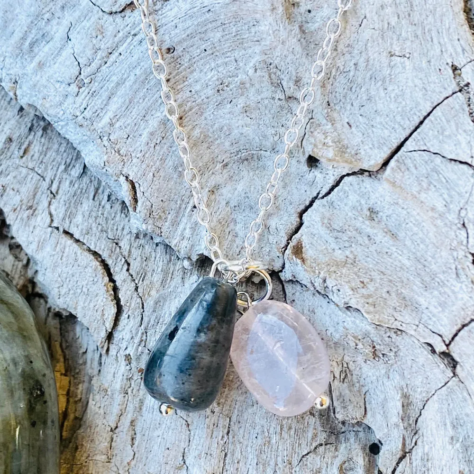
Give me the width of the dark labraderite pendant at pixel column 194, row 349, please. I'd say 0.8 cm.
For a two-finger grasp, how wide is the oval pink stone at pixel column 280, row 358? It measures about 1.1 cm.
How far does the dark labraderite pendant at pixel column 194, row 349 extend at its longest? It's 1.6 cm long.
